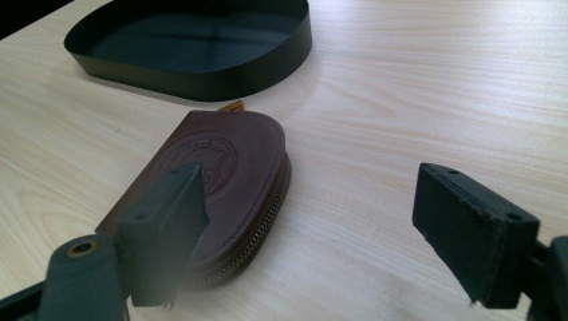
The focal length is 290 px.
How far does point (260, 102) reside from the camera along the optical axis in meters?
0.237

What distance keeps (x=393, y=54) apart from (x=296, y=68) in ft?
0.270

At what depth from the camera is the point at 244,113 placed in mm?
191

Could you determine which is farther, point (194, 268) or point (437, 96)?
point (437, 96)

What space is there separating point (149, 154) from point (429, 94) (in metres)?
0.212

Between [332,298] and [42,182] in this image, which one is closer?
[332,298]

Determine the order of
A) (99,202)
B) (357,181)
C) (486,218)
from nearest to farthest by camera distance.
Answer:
(486,218) → (357,181) → (99,202)

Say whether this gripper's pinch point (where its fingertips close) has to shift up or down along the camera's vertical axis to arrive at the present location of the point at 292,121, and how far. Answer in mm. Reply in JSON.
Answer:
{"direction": "up", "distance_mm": 36}

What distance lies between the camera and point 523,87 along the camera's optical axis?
0.641ft

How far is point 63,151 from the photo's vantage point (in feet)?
0.802

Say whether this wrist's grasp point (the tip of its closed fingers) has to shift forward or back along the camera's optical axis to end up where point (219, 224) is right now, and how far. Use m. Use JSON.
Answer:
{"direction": "forward", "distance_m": 0.027}

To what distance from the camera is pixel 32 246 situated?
0.614 feet

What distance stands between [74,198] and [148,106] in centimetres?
9.8

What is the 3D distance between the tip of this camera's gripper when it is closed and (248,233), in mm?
46

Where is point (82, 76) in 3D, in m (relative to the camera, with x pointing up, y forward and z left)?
(0.093, 0.323, 0.225)

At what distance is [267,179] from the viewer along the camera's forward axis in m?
0.152

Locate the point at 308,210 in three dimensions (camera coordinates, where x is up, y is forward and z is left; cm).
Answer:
(-2.9, 16.8, -1.5)

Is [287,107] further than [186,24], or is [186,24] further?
[186,24]

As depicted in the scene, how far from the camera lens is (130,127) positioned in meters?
0.248

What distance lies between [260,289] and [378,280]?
0.057 meters

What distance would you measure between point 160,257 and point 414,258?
0.121m

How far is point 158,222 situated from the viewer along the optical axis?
6.5cm

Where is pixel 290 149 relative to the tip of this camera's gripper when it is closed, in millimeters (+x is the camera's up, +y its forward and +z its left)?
(14, 87, 4)

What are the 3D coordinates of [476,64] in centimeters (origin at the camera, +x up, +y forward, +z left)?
(7.2, 21.8, -14.5)

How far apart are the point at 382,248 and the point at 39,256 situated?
0.207 metres

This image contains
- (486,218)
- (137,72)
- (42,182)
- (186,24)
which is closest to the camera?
(486,218)

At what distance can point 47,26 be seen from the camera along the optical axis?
0.458 meters
